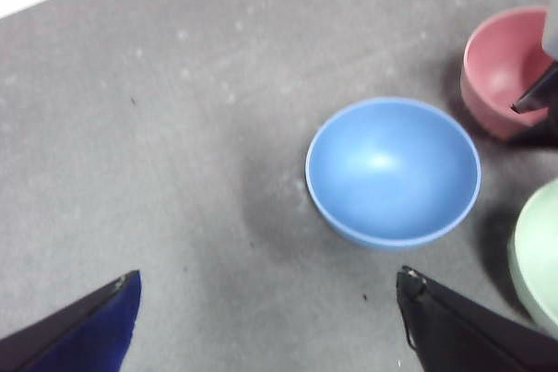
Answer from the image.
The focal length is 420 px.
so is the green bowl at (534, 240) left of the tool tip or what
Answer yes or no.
no

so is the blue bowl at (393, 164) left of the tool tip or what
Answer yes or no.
no

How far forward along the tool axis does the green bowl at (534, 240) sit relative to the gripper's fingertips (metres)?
0.231

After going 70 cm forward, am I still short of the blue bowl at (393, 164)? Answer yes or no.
no

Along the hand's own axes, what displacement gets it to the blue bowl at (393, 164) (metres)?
right 0.130, then down 0.051, then forward 0.311

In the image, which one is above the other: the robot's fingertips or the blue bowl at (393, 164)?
the blue bowl at (393, 164)

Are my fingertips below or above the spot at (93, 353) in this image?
above

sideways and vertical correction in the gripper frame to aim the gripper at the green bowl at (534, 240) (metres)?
right 0.241, then down 0.100

